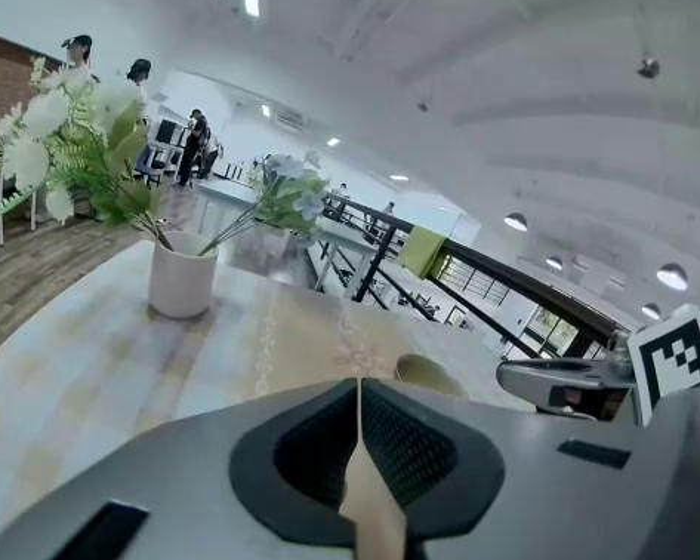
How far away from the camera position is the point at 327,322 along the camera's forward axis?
41.2cm

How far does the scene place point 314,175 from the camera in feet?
0.96

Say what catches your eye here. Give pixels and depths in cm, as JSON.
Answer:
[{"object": "bowl", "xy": [431, 375], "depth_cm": 31.3}]

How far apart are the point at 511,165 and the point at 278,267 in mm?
4454

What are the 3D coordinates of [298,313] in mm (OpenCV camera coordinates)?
(-94, 61, 396)

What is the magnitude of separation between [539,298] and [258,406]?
0.96 meters

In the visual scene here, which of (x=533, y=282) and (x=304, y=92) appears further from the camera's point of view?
(x=304, y=92)

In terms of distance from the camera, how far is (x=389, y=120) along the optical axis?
123.83 inches

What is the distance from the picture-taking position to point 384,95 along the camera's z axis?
293.7 cm

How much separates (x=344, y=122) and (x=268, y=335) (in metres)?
3.77

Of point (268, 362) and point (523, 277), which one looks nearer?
point (268, 362)

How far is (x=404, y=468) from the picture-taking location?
0.07m

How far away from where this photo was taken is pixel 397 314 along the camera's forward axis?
1.976ft

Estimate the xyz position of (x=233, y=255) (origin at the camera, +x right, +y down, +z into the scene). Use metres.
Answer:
(-1.205, -0.248, 2.140)

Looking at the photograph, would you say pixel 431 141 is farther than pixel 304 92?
Yes

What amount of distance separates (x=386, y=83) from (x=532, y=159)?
9.087 ft

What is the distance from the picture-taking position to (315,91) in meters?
2.76

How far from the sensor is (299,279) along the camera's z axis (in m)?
2.32
